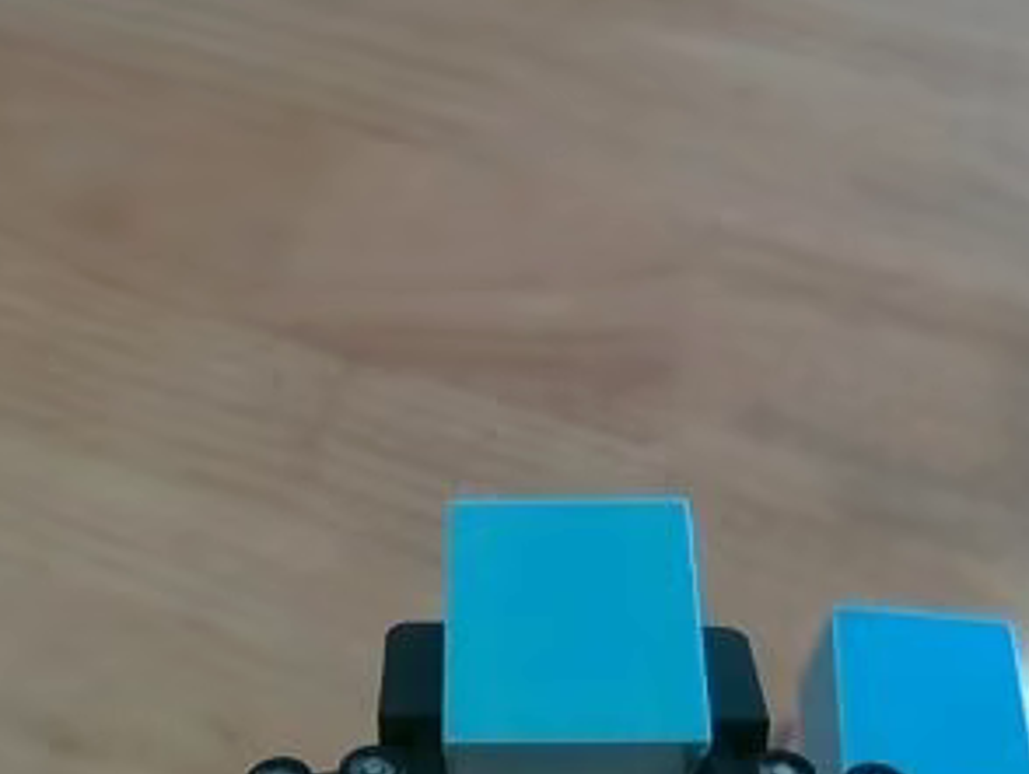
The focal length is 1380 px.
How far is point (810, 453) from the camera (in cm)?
32.1
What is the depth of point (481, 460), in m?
0.317
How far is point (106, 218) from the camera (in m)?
0.360
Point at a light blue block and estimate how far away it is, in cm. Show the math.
Pixel: (572, 625)
Edges: (446, 651), (701, 651)
Size in the image = 701 - 446 = 255 px
True size ≈ 2.9 cm
Depth = focal length · true size / size in the image = 1380 · 2.9 / 255 = 15.7 cm
